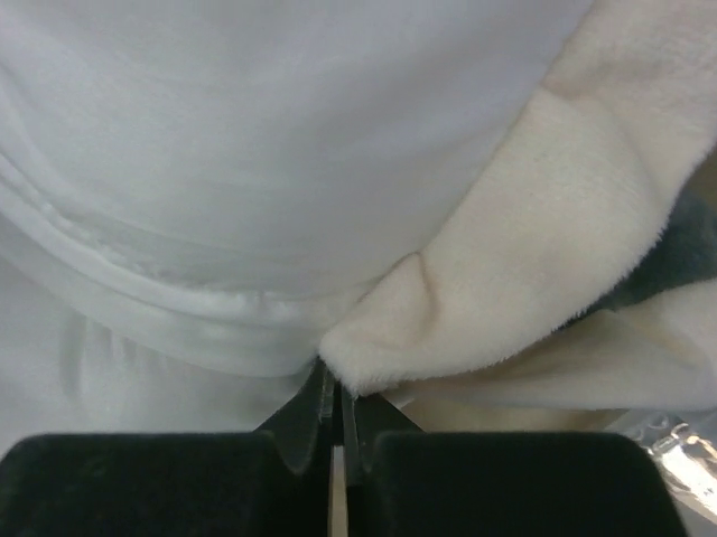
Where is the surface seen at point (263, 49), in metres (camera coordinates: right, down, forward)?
(-0.018, -0.042, 0.093)

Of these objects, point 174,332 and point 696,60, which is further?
point 174,332

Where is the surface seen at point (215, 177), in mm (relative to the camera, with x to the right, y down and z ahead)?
(-29, -19, 99)

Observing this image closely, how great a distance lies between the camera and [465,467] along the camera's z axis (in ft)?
0.108

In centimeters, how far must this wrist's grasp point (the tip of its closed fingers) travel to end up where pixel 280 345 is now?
3.1

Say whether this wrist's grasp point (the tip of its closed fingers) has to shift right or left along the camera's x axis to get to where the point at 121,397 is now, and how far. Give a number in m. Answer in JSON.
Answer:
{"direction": "left", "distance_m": 0.057}

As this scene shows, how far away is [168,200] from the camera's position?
102 millimetres

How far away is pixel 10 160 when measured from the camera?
0.349 feet

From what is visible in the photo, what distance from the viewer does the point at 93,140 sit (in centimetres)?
10.0

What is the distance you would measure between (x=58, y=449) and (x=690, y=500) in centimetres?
21.4

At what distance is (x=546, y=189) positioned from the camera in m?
0.099

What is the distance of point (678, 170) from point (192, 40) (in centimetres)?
9.8

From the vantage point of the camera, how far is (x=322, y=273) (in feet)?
0.367

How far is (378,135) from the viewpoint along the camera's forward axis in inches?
3.84

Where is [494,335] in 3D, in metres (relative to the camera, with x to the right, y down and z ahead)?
(0.028, 0.014, 0.103)

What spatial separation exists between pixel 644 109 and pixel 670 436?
0.134m

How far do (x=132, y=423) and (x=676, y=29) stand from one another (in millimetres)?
149

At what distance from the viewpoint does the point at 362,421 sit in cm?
8.7

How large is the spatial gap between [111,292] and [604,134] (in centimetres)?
11.4

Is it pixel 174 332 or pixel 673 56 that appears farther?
pixel 174 332

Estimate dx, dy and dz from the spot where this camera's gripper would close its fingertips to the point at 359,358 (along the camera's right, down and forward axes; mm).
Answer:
(6, -8, -40)

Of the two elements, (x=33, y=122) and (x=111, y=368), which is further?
(x=111, y=368)

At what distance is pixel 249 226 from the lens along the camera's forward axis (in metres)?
0.103

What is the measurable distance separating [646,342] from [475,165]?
0.183 ft
